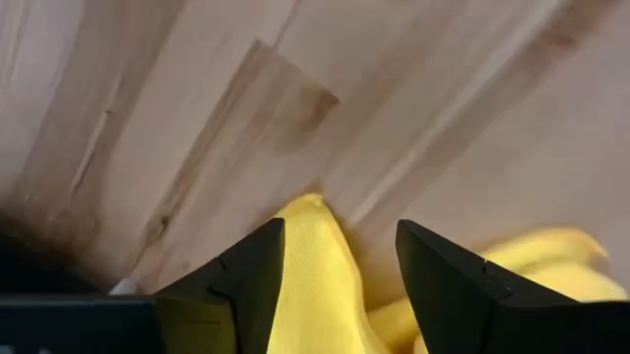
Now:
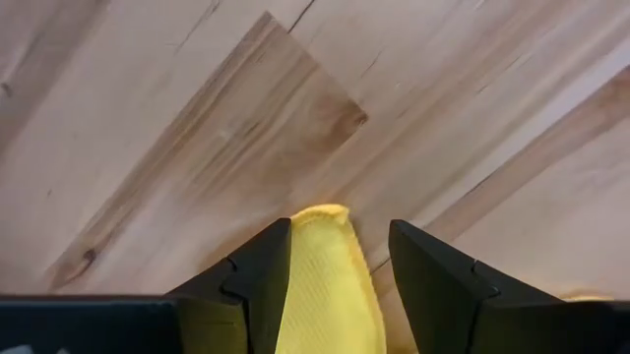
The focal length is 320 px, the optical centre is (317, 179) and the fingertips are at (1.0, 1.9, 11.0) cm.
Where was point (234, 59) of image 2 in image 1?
[240, 73]
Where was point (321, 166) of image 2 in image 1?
[310, 141]
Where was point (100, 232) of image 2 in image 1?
[170, 204]
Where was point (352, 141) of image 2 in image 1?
[329, 118]
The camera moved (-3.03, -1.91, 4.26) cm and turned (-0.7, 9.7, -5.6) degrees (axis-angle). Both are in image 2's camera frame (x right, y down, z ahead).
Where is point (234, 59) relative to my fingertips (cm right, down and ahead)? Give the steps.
Match in image 1: (240, 73)
Lens distortion: small
Corrected for the turn = (240, 73) rotated by (0.7, -9.7, 5.6) degrees = (191, 52)
Shift in x = 191 - 234 = -43 px
Pixels from centre = 191 - 317 = -126 px
Depth = (focal length × move right - pixels from centre × move ahead) / shift = (320 × (-3.03) - (-126) × 4.26) / (-43) = (-969.6 - (-536.76)) / (-43) = -432.84 / (-43) = 10.1 cm
Right of the camera = (x - centre x) × depth / focal length = (234 - 317) × 10.1 / 320 = -2.6 cm
Down from the camera = (y - centre y) × depth / focal length = (59 - 179) × 10.1 / 320 = -3.8 cm
From the fingertips = (right, down, depth) - fingertips = (-2.6, -3.8, 10.1) - (1.0, 1.9, 11.0) = (-3.6, -5.7, -0.9) cm
If I closed now, would that point be between the fingertips? no
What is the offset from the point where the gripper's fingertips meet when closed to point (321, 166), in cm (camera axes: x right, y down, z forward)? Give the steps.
Match in image 1: (310, 141)
Lens distortion: small
Corrected for the turn = (310, 141) rotated by (0.7, -9.7, 5.6) degrees = (259, 133)
Shift in x = 259 - 321 = -62 px
Pixels from centre = 259 - 317 = -58 px
Depth = (focal length × move right - pixels from centre × move ahead) / shift = (320 × (-3.03) - (-58) × 4.26) / (-62) = (-969.6 - (-247.08)) / (-62) = -722.52 / (-62) = 11.7 cm
Right of the camera = (x - centre x) × depth / focal length = (321 - 317) × 11.7 / 320 = 0.1 cm
Down from the camera = (y - centre y) × depth / focal length = (166 - 179) × 11.7 / 320 = -0.5 cm
From the fingertips = (right, down, depth) - fingertips = (0.1, -0.5, 11.7) - (1.0, 1.9, 11.0) = (-0.9, -2.4, 0.7) cm
If I closed now, would that point be between the fingertips? no
